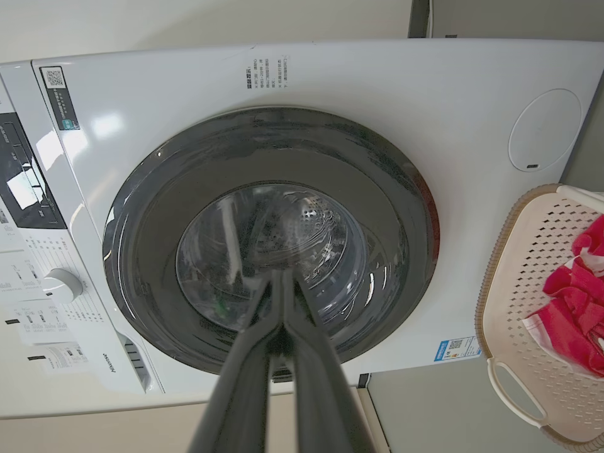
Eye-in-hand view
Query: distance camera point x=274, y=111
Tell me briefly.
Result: Roughly 0.384 metres from the viewpoint.
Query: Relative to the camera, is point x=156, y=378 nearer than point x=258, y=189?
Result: no
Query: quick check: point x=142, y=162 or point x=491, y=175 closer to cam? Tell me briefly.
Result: Closer: point x=142, y=162
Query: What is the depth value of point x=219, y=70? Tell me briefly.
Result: Approximately 0.389 metres.
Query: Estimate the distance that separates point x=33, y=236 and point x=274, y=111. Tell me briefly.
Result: That's roughly 0.406 metres.
